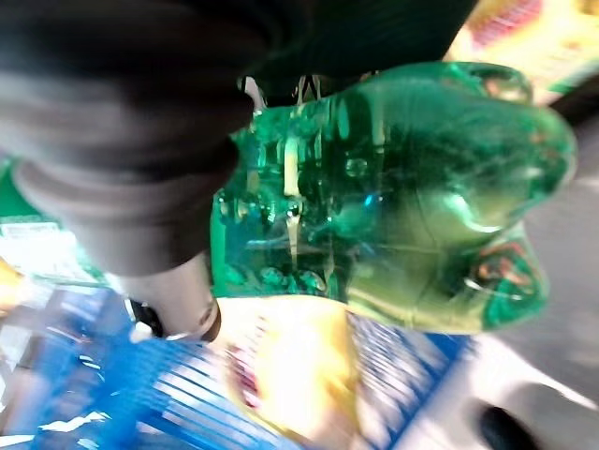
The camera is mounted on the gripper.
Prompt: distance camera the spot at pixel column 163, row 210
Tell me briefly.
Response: Measured from the camera, the spot at pixel column 163, row 210 is 63 millimetres away.

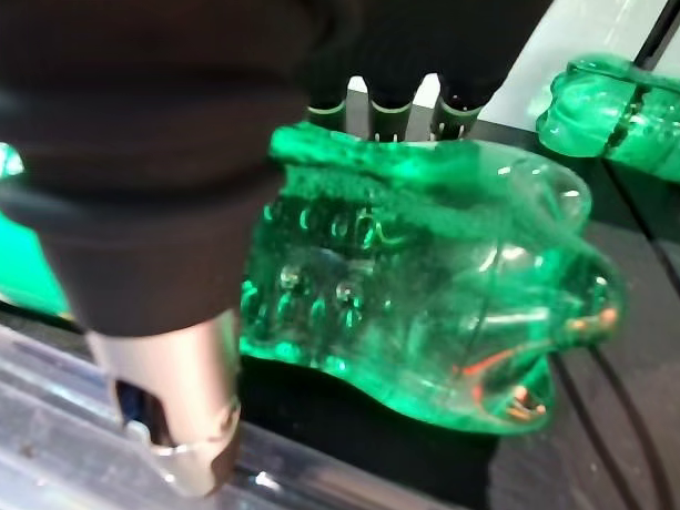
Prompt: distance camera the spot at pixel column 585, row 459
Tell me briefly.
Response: Measured from the camera, the spot at pixel column 585, row 459 is 111 millimetres away.

